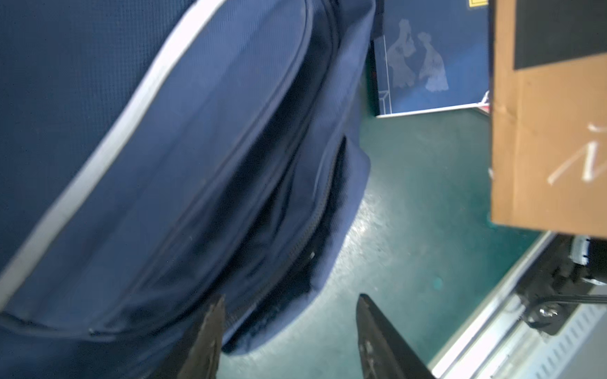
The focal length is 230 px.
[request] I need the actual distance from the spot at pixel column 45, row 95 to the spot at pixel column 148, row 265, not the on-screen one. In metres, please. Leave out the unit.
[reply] 0.091
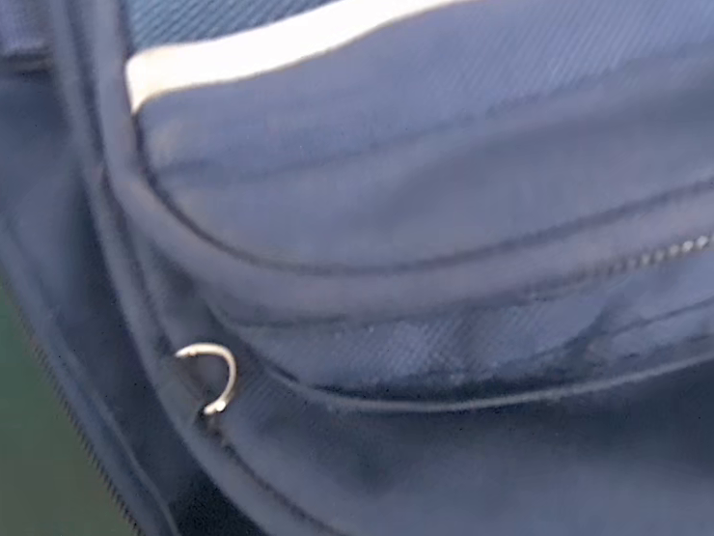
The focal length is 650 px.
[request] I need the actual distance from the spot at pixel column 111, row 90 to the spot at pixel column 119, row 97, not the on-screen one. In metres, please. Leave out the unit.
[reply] 0.002
